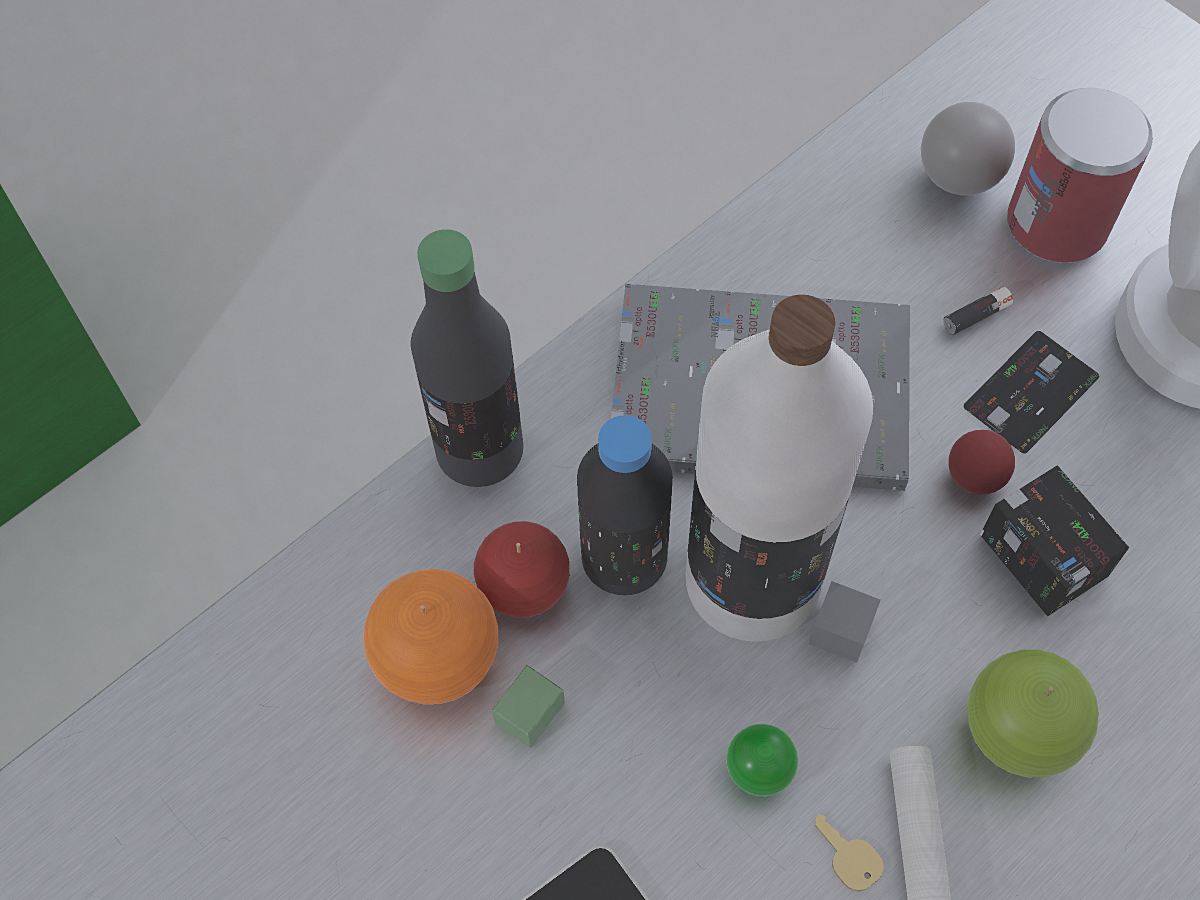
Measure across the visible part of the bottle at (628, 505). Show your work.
True size ~ 5.4 cm
Edges: (578, 505), (670, 505)
Apparent size = 670 - 578 = 92 px
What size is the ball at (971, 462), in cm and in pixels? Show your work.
True size ~ 4.2 cm
Edges: (948, 462), (1014, 462)
Apparent size = 1014 - 948 = 66 px
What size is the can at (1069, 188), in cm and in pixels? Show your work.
True size ~ 12.4 cm
Edges: (1038, 256), (1114, 93)
Apparent size = sqrt((1114 - 1038)**2 + (256 - 93)**2) = 180 px
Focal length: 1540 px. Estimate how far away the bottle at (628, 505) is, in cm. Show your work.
Distance = focal length * true size / apparent size = 1540 * 5.4 / 92 = 90.4 cm
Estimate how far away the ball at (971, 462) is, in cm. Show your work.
Distance = focal length * true size / apparent size = 1540 * 4.2 / 66 = 98.0 cm
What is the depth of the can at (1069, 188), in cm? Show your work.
Distance = focal length * true size / apparent size = 1540 * 12.4 / 180 = 106.1 cm
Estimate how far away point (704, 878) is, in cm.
91.1
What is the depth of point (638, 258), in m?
2.246
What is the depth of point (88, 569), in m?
2.030
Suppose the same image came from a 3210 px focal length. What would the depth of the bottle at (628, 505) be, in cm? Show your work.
Distance = focal length * true size / apparent size = 3210 * 5.4 / 92 = 188.4 cm
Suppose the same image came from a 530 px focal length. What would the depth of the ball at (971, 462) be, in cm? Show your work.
Distance = focal length * true size / apparent size = 530 * 4.2 / 66 = 33.7 cm
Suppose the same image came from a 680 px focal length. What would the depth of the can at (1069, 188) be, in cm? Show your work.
Distance = focal length * true size / apparent size = 680 * 12.4 / 180 = 46.8 cm
